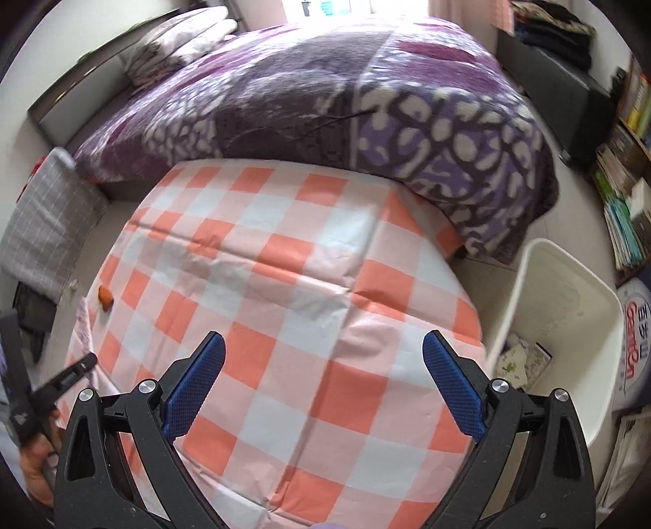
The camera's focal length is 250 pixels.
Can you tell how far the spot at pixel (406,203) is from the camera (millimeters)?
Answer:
That's 330 mm.
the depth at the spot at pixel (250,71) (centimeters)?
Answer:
39.1 cm, roughly.
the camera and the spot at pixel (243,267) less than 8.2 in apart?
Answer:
no
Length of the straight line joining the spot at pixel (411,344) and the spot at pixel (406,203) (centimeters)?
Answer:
Straight line: 20.1 cm.
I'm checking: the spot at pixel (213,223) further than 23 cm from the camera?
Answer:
yes
